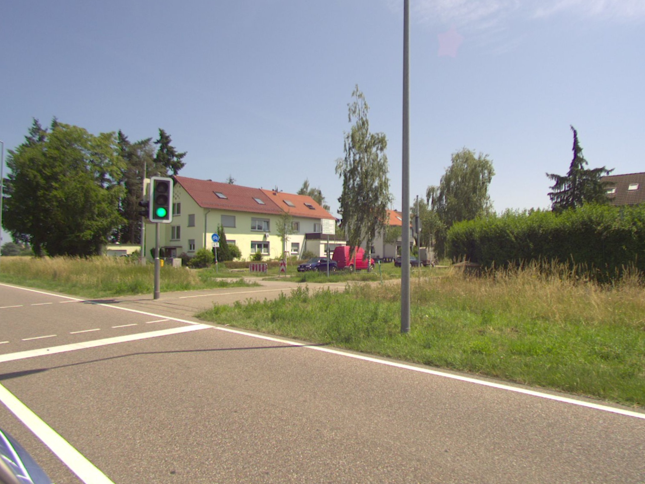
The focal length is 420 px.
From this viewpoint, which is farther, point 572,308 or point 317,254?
point 317,254

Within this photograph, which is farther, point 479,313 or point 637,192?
point 637,192

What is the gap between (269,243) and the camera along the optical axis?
53322mm

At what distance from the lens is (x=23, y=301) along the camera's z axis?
1486 cm

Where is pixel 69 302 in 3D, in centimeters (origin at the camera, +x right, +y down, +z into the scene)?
(-778, 182, 1365)

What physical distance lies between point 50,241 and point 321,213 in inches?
1429

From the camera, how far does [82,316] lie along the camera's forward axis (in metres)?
10.8

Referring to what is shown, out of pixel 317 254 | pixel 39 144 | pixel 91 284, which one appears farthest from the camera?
pixel 39 144

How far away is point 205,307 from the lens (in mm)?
11725

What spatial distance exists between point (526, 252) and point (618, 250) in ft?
10.7

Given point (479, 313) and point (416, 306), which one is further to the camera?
point (416, 306)

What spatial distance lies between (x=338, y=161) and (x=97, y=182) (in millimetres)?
47149

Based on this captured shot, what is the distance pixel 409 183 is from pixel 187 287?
1166 centimetres

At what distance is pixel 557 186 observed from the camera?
3549 centimetres

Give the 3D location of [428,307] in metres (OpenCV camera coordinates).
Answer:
(2.60, 1.56, 10.29)

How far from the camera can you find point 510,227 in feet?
59.3

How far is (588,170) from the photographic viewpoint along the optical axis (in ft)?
111

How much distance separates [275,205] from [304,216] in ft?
14.2

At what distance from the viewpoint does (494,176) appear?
1517 inches

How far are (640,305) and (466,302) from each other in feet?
10.7

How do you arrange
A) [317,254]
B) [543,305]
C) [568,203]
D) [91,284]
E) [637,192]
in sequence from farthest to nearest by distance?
1. [317,254]
2. [637,192]
3. [568,203]
4. [91,284]
5. [543,305]

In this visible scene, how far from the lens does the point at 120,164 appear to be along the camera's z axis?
62.9 m

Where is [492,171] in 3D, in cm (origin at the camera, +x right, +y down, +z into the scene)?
(1594, -639, 3892)
